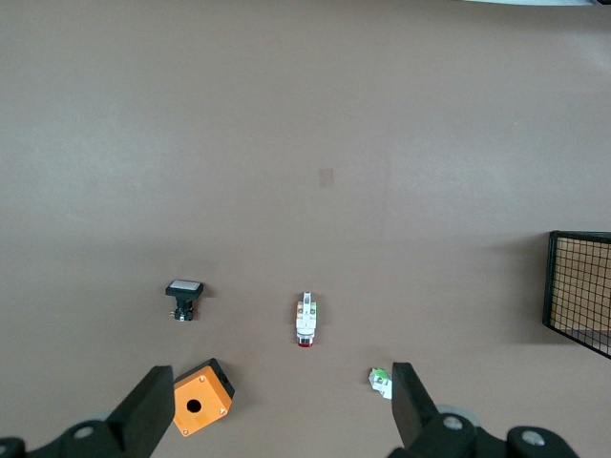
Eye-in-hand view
* **claw alignment to the orange box @ 204,391 (cm):** left 14.4 and down 20.5
* **the orange box @ 204,391 forward offset from the jaw tips along the gripper's axis (cm):** 36.2
